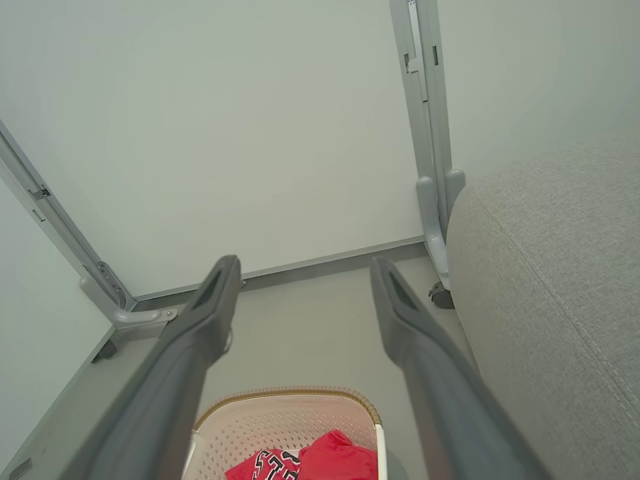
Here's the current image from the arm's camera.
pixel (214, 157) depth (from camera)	78.3 cm
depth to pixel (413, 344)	8.2 cm
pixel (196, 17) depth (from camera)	63.2 cm
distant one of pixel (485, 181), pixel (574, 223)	pixel (485, 181)
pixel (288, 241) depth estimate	90.0 cm
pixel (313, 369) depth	70.9 cm
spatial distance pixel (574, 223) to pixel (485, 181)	16.8 cm
